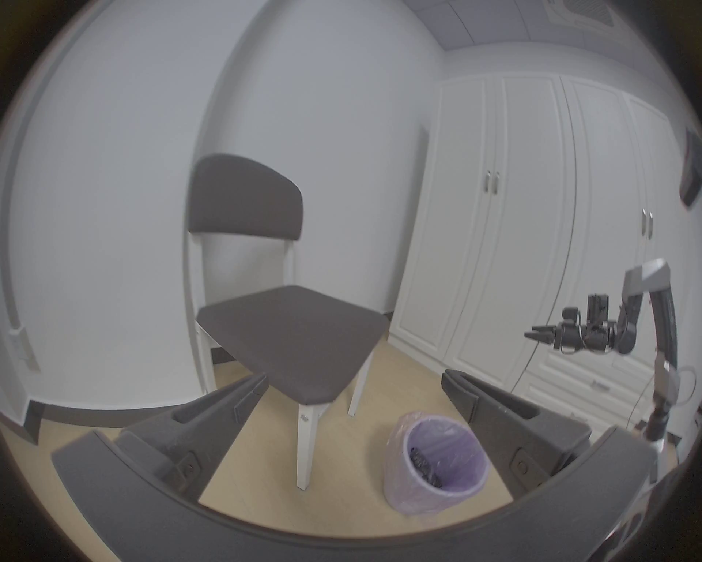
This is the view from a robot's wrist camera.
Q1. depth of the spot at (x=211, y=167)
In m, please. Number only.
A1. 0.323

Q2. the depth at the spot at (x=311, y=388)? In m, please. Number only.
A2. 0.243

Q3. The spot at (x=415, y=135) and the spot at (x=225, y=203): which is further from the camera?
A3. spot at (x=415, y=135)

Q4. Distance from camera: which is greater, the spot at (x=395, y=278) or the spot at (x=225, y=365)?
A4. spot at (x=395, y=278)

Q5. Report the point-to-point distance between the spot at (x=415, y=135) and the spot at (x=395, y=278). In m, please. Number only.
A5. 1.084

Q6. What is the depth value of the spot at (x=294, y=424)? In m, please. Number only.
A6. 0.557

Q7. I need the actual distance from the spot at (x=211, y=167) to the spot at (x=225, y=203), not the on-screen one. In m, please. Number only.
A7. 0.091

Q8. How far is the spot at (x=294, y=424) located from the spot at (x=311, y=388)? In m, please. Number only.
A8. 0.492

